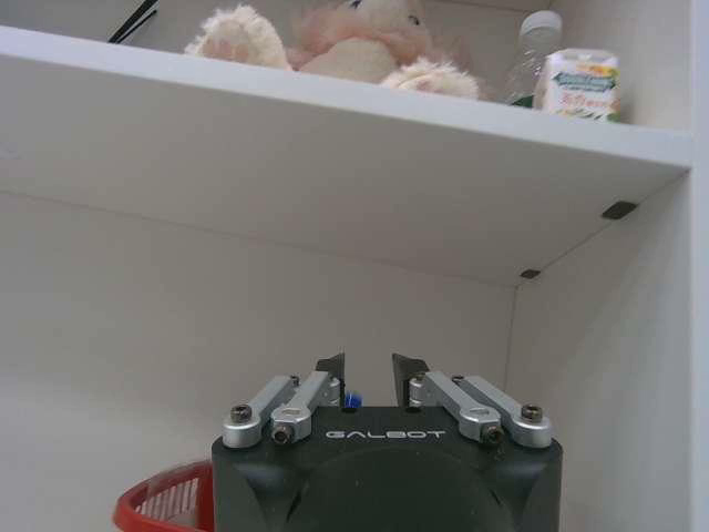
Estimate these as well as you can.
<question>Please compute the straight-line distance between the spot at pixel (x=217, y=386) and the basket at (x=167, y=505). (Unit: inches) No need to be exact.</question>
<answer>5 inches</answer>
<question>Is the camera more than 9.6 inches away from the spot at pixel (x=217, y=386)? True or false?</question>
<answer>true</answer>
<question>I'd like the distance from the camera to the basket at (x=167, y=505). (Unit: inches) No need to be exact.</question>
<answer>12 inches</answer>
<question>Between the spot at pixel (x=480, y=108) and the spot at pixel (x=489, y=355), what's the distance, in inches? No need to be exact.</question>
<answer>11 inches</answer>
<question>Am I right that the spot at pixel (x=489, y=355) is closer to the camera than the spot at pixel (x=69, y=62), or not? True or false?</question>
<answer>false</answer>
